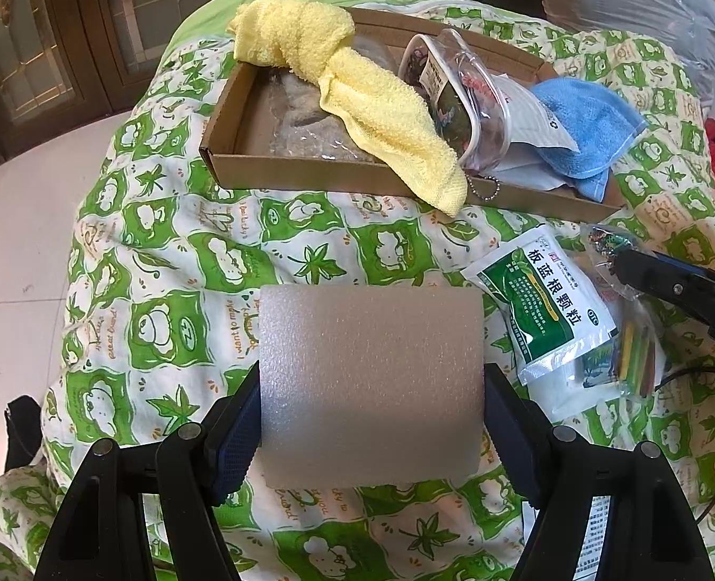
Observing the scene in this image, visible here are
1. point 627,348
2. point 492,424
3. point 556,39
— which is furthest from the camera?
point 556,39

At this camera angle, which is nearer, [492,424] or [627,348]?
[492,424]

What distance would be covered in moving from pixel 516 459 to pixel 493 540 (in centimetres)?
9.9

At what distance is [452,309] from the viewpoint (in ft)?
0.340

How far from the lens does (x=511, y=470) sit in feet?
0.241

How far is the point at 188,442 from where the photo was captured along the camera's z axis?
0.068 m

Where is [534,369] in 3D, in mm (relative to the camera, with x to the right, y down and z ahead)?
(96, 44, 157)

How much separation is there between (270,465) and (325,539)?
0.057m

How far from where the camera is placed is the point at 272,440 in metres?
0.093

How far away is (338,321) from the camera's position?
10.0cm

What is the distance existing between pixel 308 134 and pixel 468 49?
11.2cm

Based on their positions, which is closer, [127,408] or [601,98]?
[127,408]

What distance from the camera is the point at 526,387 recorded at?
16.0cm

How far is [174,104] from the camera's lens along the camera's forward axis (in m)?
0.197

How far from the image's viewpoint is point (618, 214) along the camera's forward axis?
226 millimetres

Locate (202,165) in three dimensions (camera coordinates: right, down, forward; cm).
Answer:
(-10.3, -8.1, 18.7)

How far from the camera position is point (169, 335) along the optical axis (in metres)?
0.133

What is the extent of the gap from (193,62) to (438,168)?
294mm

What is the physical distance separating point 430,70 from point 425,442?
20.2 cm

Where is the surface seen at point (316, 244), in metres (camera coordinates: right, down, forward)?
(-0.022, -0.025, 0.172)

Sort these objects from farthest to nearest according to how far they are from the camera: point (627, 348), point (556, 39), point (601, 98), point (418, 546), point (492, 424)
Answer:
1. point (556, 39)
2. point (601, 98)
3. point (627, 348)
4. point (418, 546)
5. point (492, 424)

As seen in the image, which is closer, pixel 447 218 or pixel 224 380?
pixel 224 380

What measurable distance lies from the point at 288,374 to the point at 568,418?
0.165 m
